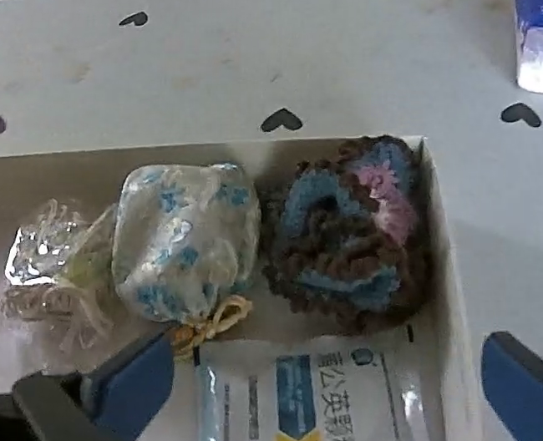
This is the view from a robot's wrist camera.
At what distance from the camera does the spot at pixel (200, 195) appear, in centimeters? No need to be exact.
Roughly 28cm.
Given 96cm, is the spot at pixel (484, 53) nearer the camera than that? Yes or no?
Yes.
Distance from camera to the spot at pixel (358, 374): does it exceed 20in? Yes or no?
No.
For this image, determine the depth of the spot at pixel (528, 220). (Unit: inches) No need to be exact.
Roughly 13in.
